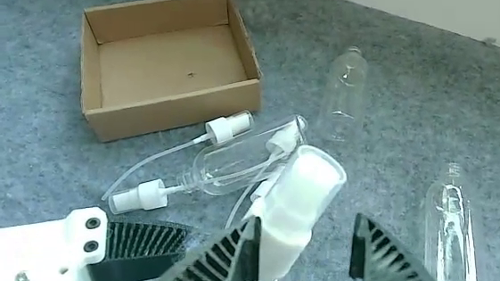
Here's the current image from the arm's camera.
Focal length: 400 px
(1) Looking at the picture, what's the actual width of the bottle at pixel (341, 114)?
[A] 1.0 inches
[B] 1.5 inches
Solution: B
